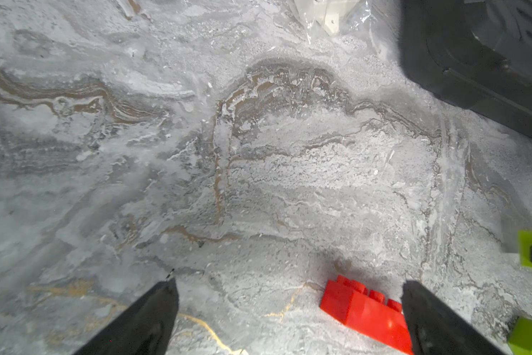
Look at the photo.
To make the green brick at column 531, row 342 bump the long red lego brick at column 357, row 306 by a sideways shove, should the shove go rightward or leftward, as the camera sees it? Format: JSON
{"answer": "leftward"}

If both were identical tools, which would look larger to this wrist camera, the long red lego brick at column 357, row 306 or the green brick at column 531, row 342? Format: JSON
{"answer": "the long red lego brick"}

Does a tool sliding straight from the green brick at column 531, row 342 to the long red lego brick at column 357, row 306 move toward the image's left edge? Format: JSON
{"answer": "yes"}

